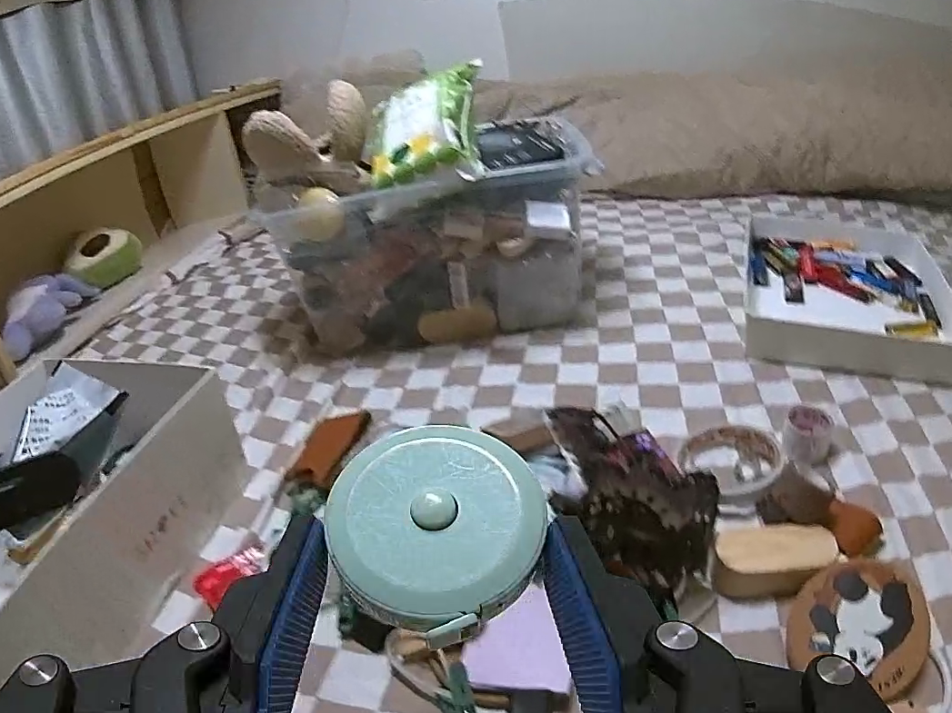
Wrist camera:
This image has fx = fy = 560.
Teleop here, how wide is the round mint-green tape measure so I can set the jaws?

1.7 inches.

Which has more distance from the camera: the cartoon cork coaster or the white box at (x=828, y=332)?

The white box.

